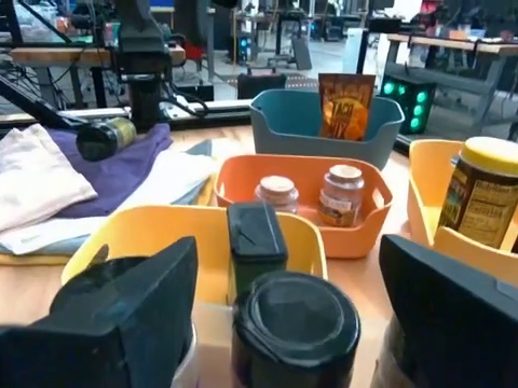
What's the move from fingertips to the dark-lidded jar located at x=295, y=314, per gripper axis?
1 mm to the right, then 11 mm down, then 15 mm back.
